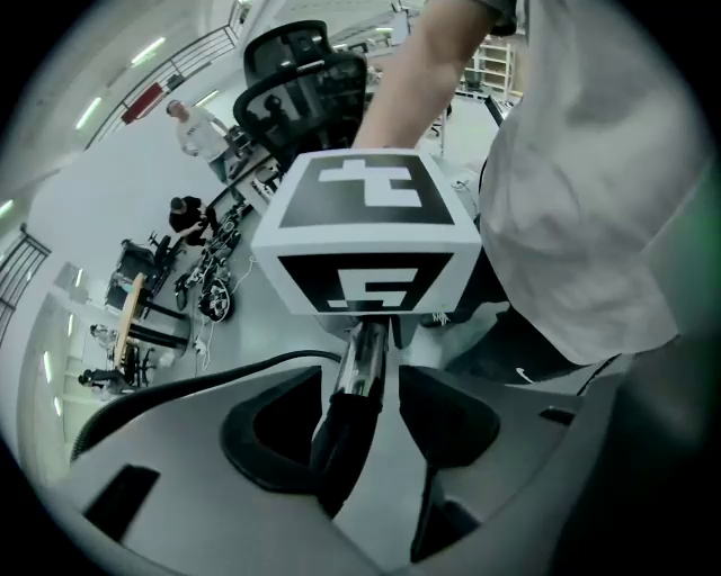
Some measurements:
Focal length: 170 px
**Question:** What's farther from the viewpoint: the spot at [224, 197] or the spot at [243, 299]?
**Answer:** The spot at [224, 197].

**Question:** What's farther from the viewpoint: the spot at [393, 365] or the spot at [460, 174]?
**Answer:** The spot at [460, 174].

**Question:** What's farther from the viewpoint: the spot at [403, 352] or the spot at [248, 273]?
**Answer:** The spot at [248, 273].

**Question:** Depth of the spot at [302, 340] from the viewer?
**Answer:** 109 centimeters.

